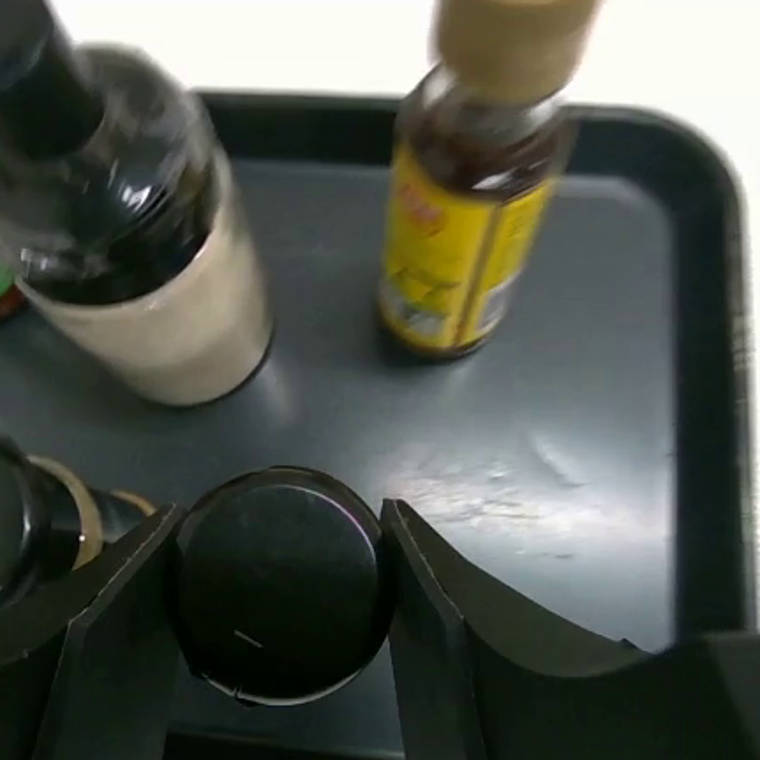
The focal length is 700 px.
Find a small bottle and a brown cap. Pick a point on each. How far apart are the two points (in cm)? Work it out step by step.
Small bottle: pixel (484, 131), depth ≈ 13.8 cm
Brown cap: pixel (514, 52), depth ≈ 11.5 cm
Offset in the image plane ≈ 0.4 cm
Depth offset = 13.8 − 11.5 = 2.3 cm
Distance = √(offset in the image plane² + depth offset²) = √(0.4² + 2.3²) = 2.3 cm
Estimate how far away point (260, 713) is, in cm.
22.6
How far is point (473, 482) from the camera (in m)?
0.238
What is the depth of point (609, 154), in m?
0.251
